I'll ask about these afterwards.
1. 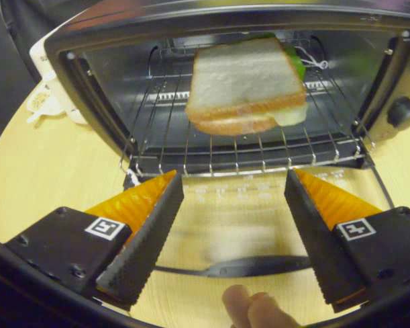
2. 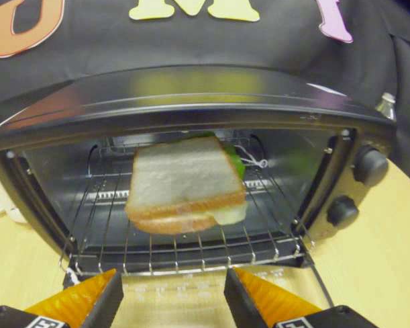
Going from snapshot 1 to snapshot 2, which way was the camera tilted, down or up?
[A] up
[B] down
[A] up
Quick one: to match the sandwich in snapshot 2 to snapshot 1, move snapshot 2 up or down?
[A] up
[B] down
[A] up
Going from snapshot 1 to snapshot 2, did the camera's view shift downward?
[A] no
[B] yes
[A] no
